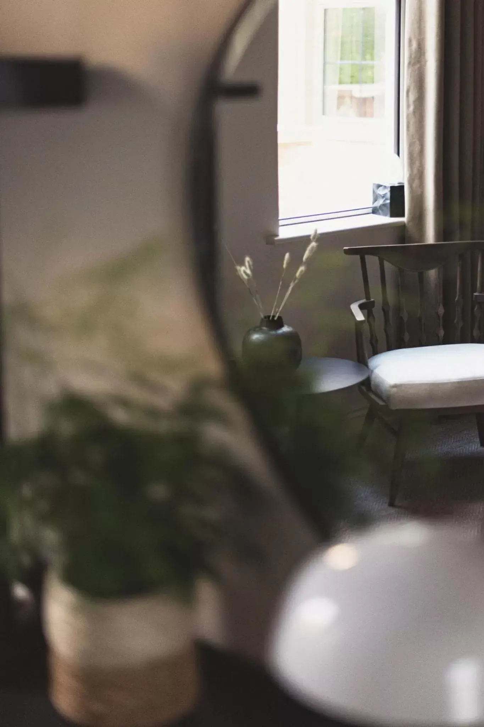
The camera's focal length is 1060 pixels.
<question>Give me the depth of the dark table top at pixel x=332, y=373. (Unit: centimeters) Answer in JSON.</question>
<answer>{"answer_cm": 385.3}</answer>
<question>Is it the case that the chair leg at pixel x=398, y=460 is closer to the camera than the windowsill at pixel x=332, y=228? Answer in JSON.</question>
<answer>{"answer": true}</answer>
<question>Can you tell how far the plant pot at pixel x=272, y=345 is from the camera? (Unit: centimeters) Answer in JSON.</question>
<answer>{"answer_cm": 404.2}</answer>
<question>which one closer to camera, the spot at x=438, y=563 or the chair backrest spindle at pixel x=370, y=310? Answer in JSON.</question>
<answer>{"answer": "spot at x=438, y=563"}</answer>
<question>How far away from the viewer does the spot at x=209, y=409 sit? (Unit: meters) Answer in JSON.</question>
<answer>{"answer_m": 3.838}</answer>
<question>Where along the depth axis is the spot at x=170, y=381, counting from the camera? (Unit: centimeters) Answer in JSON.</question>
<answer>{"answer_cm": 384.4}</answer>
